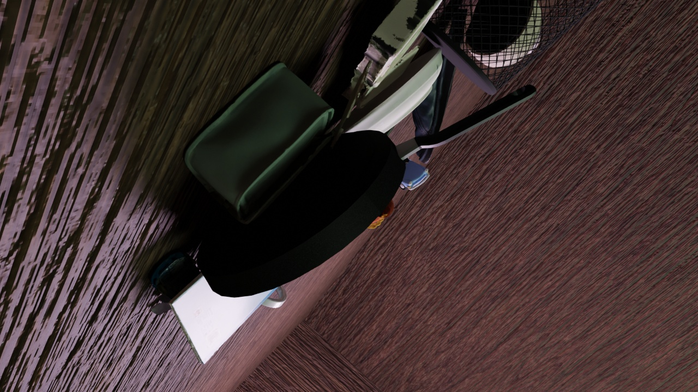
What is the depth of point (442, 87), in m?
0.803
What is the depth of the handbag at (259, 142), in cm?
44.2
